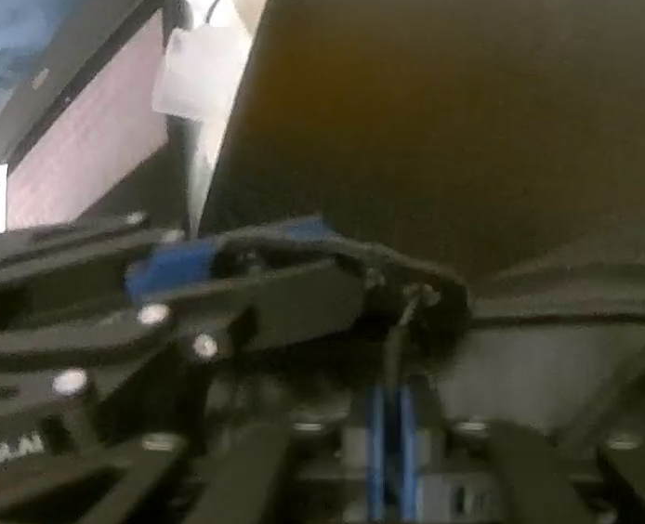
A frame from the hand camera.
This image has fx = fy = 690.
Prompt: Give me the depth of the spot at (x=399, y=58). Answer in centimetres. No need to be exact.
Response: 29 centimetres

Prompt: Give me the depth of the spot at (x=128, y=80). Answer in centimetres. No need to be exact.
Response: 50 centimetres

Prompt: Give me the depth of the spot at (x=591, y=142). Answer in centimetres. No need to be exact.
Response: 22 centimetres

